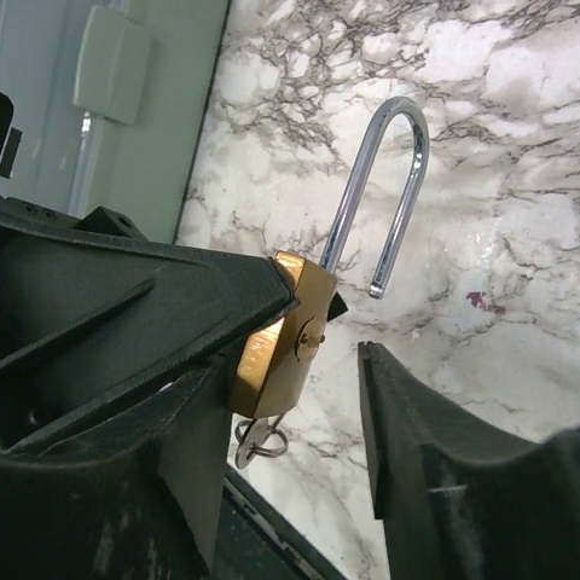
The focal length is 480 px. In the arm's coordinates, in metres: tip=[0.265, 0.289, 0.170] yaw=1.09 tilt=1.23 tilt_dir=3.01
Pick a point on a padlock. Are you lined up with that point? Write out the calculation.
Padlock: at (278, 353)
Where the gripper would land if it went straight down: (302, 355)
Error right in the image ≈ 0.013 m, after correcting for the viewing angle (in raw pixels, the point is left of the landing spot)
Error up in the image ≈ -0.001 m
Image right, in the arm's axes = (cos(yaw), sin(yaw)) = (cos(1.09), sin(1.09)) = (0.462, 0.887)
Image up, in the arm's axes = (-sin(yaw), cos(yaw)) = (-0.887, 0.462)
Move = error right · image right + error up · image up = 0.013 · (0.462, 0.887) + (-0.001) · (-0.887, 0.462) = (0.007, 0.011) m
Goal = tip + move = (0.265, 0.289) + (0.007, 0.011) = (0.272, 0.300) m
Distance to move = √(0.007² + 0.011²) = 0.013 m
Lined up (within 0.02 m)? 0.013 < 0.02, so yes
